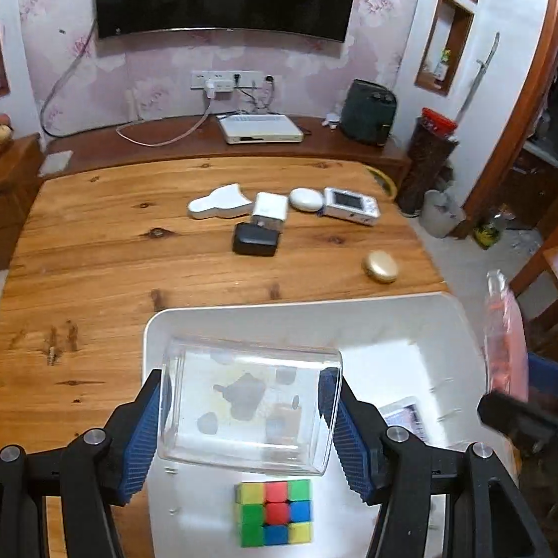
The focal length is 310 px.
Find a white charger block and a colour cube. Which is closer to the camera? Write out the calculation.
White charger block: at (271, 207), depth: about 40.9 cm
Colour cube: at (273, 511), depth: about 18.1 cm
Compare the depths: 18.1 < 40.9
Closer: colour cube
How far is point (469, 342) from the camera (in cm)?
24.6
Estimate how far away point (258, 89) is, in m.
1.186
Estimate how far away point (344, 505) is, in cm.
22.6
